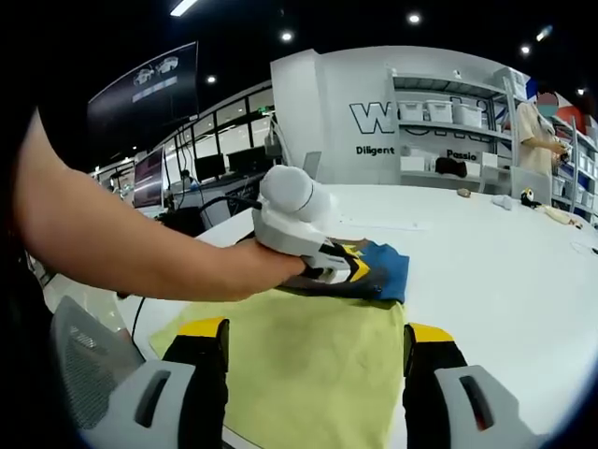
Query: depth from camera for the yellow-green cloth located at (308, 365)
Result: ~199 mm
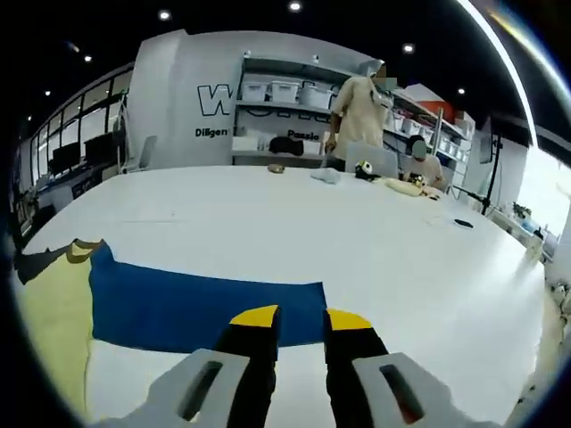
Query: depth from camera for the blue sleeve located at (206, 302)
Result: ~196 mm
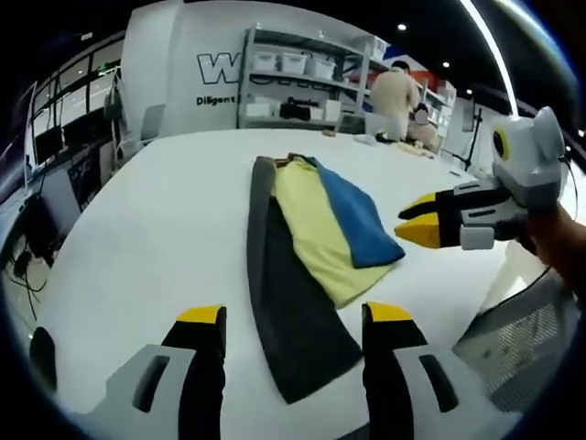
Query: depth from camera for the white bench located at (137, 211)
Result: ~285 mm
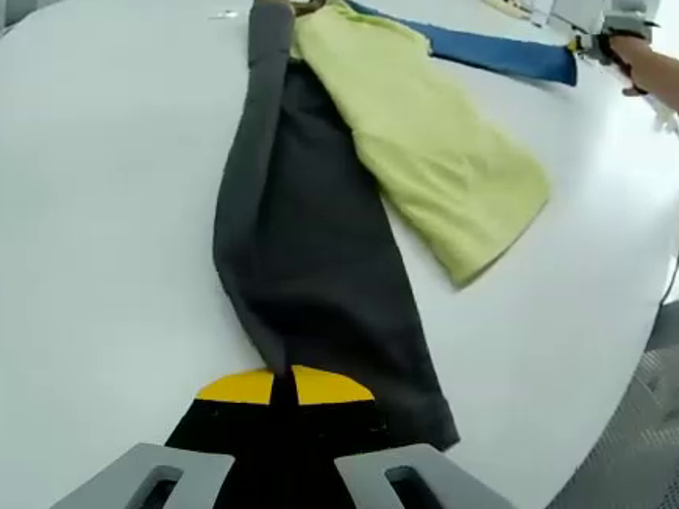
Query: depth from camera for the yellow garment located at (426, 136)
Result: ~211 mm
